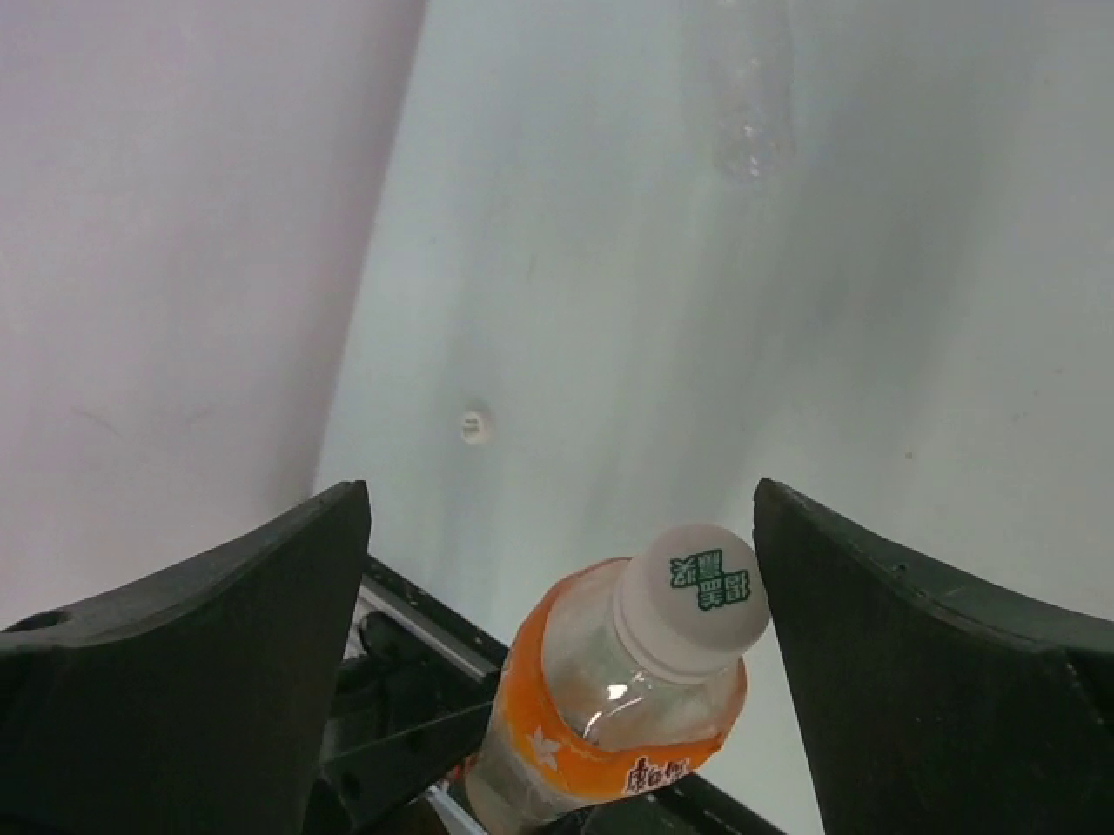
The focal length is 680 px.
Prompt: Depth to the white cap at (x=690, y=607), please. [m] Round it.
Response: about 0.14 m

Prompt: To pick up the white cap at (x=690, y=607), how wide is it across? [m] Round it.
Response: about 0.03 m

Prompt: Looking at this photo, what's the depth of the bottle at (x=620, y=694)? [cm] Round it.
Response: about 15 cm

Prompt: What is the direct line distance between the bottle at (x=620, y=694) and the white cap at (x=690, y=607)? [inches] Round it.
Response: about 1 in

